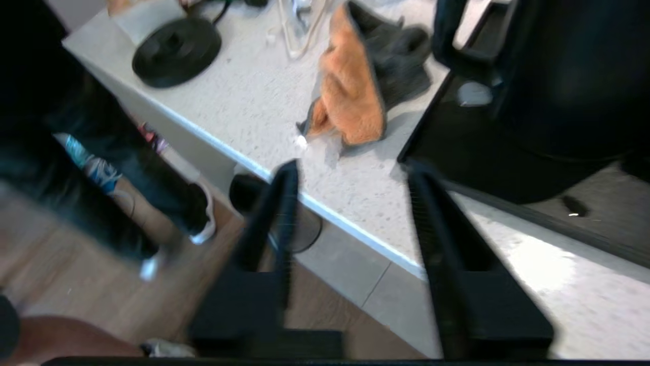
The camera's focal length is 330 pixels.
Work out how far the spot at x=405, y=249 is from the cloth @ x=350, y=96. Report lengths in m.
0.156 m
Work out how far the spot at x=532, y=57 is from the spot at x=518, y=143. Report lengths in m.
0.085 m
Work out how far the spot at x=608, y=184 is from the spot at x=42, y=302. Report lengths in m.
1.916 m
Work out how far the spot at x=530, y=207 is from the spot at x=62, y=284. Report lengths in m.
1.792 m
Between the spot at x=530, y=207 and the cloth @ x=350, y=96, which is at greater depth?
the cloth @ x=350, y=96
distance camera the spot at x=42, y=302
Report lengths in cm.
141.3 cm
